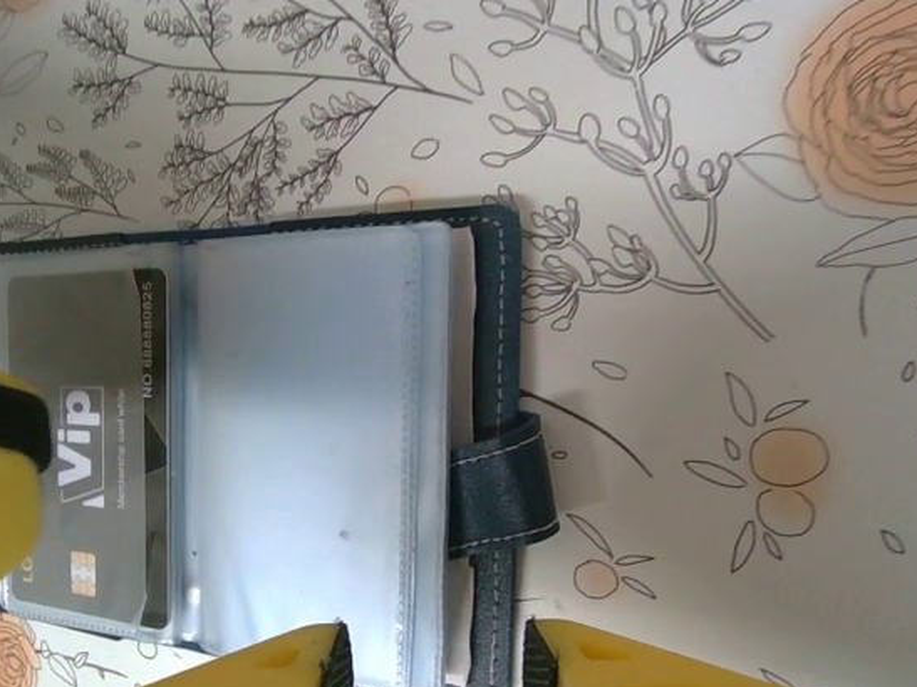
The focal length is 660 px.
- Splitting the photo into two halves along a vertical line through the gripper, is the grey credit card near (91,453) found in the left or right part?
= left
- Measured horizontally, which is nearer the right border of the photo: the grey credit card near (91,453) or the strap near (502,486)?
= the strap
